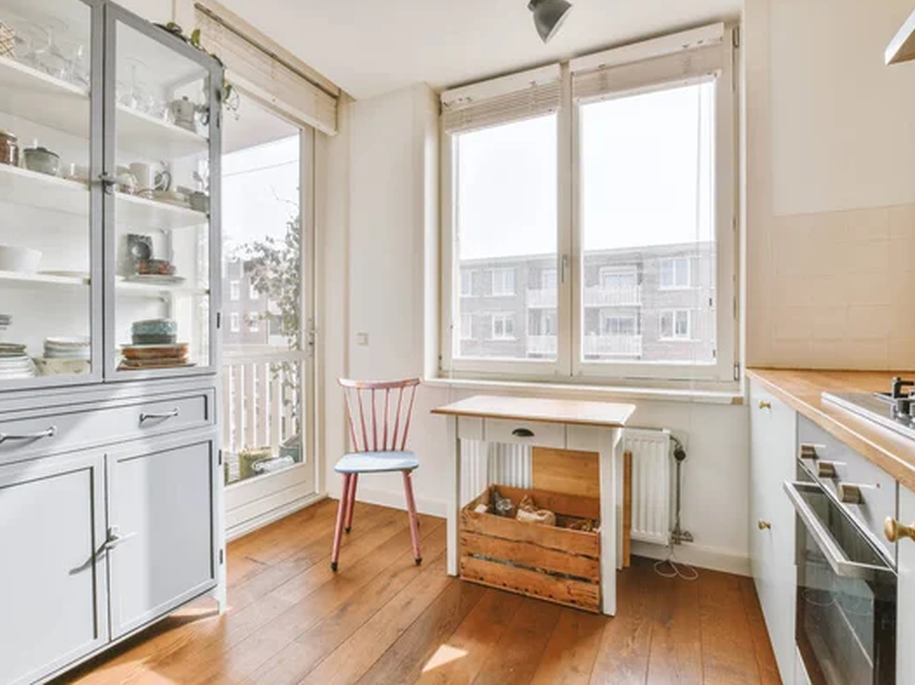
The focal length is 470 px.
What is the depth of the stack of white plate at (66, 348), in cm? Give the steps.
Edge pixels: (43, 347), (90, 349)
True span ≈ 15.2 cm
Span in pixels = √((90 - 43)² + (349 - 347)²) = 47 px
Distance from the camera = focal length × true span / span in pixels = 470 × 15.2 / 47 = 152.0 cm
